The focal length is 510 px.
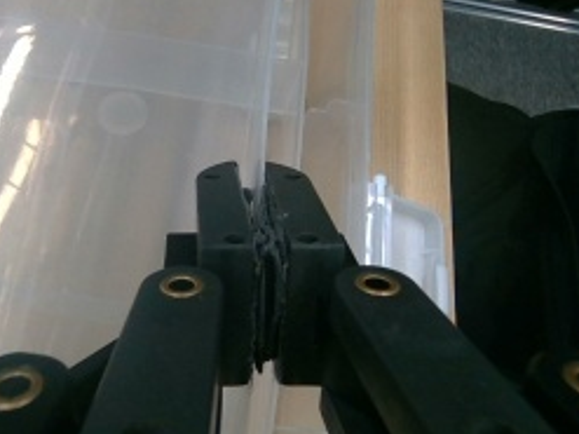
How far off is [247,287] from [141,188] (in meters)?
0.14

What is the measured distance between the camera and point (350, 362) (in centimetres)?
7.5

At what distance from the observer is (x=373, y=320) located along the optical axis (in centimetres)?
7.0

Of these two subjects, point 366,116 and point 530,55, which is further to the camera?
point 530,55

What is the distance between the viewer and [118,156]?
21.3 cm

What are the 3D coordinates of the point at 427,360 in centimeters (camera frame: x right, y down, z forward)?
(1.6, 1.7, 6.3)

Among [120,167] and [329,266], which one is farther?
[120,167]

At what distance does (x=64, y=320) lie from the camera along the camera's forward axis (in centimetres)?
18.6

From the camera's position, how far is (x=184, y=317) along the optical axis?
68mm

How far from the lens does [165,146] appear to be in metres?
0.22

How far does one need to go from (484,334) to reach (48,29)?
0.31 m

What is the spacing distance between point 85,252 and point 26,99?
7.6 cm

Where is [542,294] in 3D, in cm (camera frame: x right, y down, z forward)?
(14.8, 4.6, 32.8)

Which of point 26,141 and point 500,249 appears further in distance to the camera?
point 500,249

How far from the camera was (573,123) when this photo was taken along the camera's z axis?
0.39 m

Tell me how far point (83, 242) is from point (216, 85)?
0.10 meters

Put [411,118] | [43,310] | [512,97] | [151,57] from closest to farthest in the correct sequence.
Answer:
[43,310] → [151,57] → [411,118] → [512,97]

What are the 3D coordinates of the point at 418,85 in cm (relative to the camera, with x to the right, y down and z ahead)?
(8.2, -8.5, 34.5)

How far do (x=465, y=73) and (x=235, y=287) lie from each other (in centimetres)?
116.3

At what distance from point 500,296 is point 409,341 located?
307 mm

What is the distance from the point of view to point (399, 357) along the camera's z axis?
63mm

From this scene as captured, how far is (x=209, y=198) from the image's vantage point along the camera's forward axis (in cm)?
10.0

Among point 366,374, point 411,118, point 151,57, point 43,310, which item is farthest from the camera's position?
point 411,118
